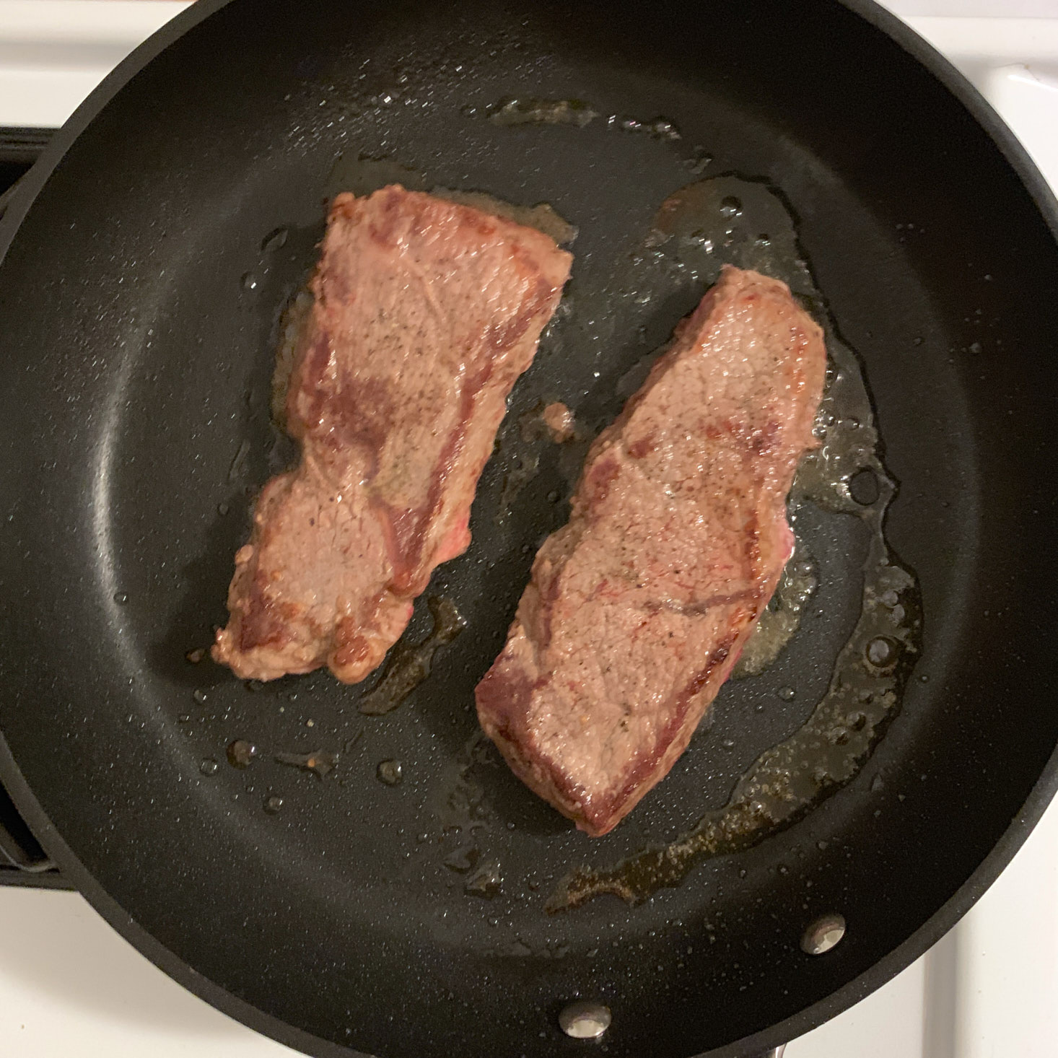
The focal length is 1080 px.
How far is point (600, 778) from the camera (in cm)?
29.2
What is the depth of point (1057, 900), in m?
0.30
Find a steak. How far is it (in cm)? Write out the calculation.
Pixel: (658, 558)
Edge pixels: (552, 804), (781, 283)
Size in the image = √((781 − 552)² + (804 − 283)²) = 569 px
True size ≈ 15.5 cm
Distance from the camera = focal length × true size / size in the image = 1080 × 15.5 / 569 = 29.4 cm
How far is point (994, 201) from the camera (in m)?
0.30
